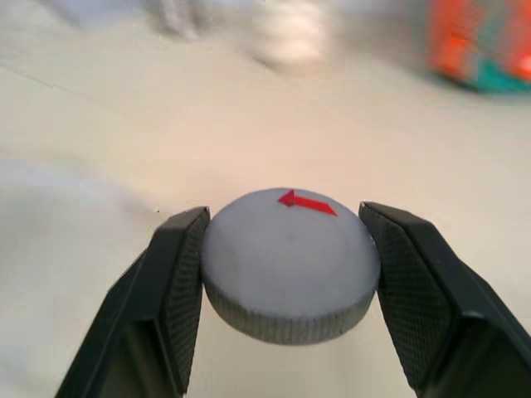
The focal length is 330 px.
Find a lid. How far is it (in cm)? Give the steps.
Location: (289, 264)
Opposite edges: (202, 257), (378, 276)
Size in pixels = sqrt((378 - 202)^2 + (276 - 257)^2) = 177 px
Actual size: about 4.4 cm
Distance = focal length * actual size / size in pixels = 330 * 4.4 / 177 = 8.2 cm
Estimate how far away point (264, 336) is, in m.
0.071
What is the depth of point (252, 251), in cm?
8.0
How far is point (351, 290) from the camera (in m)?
0.073
